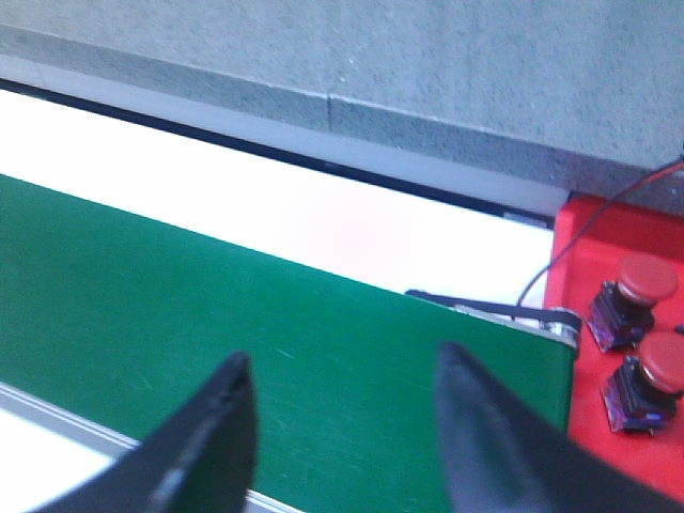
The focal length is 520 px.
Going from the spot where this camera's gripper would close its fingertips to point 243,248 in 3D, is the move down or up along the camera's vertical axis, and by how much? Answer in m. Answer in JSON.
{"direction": "up", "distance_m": 0.029}

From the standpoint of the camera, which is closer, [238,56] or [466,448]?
[466,448]

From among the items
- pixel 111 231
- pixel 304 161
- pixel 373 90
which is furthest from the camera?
pixel 304 161

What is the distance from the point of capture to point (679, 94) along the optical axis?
0.460m

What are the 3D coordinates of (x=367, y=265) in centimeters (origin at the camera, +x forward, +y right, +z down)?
(46.0, 2.5, 1.9)

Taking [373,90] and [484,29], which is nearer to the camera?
[373,90]

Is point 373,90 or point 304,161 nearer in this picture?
point 373,90

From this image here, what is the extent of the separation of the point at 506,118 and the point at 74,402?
1.230 feet

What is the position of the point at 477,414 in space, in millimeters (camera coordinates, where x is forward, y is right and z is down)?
(98, 26, 31)

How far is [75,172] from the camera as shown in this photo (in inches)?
21.48

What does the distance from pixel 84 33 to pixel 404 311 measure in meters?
0.439

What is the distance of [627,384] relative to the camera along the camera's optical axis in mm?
343

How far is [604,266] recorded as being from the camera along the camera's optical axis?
0.453 metres

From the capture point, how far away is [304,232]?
48.7 cm

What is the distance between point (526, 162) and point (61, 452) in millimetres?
405

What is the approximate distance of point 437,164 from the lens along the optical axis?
19.33 inches

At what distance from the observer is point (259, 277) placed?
36.4 cm

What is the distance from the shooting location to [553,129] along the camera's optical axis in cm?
42.7

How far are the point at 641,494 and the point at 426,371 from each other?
26.1cm

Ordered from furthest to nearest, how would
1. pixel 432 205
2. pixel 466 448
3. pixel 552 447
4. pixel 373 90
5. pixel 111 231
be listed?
pixel 432 205, pixel 373 90, pixel 111 231, pixel 466 448, pixel 552 447

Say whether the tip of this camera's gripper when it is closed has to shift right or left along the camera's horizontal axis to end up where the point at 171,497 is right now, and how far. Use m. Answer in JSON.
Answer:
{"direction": "left", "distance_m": 0.027}

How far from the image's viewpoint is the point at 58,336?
1.107 feet

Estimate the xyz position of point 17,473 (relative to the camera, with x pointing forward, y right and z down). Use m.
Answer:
(0.349, -0.211, 0.151)

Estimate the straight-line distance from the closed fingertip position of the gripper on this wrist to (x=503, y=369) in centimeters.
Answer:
22.7

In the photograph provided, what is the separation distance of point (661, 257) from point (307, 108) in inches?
13.14

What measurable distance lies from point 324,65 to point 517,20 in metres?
0.216

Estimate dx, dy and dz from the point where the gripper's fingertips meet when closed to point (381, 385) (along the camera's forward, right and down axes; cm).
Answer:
(19.6, 2.2, 5.2)
